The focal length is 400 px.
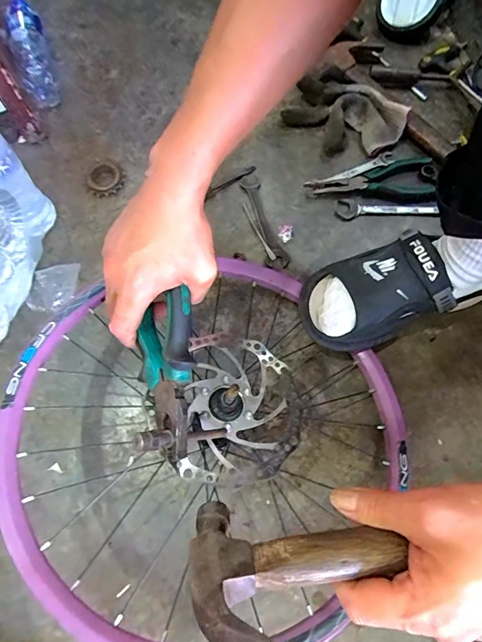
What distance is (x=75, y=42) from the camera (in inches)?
28.36

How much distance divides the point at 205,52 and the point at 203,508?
335mm

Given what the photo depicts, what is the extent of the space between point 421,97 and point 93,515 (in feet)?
2.590

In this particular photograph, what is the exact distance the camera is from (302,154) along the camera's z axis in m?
0.637

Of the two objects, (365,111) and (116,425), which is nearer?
(116,425)

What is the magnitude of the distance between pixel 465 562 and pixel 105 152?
0.669m

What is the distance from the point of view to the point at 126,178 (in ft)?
2.015

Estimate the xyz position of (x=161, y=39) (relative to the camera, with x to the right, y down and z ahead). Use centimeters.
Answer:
(-14.3, -50.7, 72.0)

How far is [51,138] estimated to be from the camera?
644 mm

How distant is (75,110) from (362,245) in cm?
51.2

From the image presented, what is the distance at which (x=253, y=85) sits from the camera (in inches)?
11.72

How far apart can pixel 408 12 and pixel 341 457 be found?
73.2 centimetres

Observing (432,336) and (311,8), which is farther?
(432,336)

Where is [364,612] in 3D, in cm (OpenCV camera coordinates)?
(7.0, 16.6, 22.8)

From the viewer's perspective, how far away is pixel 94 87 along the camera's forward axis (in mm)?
688

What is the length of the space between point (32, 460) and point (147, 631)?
231 millimetres

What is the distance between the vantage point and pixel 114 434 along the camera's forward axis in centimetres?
49.5

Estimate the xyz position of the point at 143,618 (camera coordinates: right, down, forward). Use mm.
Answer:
(-104, 319, 428)

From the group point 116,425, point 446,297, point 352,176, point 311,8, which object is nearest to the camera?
point 311,8

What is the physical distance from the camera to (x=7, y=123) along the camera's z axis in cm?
63.0

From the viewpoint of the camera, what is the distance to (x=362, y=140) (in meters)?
0.629

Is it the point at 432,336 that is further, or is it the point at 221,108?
the point at 432,336

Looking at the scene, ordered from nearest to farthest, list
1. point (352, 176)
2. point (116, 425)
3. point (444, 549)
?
1. point (444, 549)
2. point (116, 425)
3. point (352, 176)
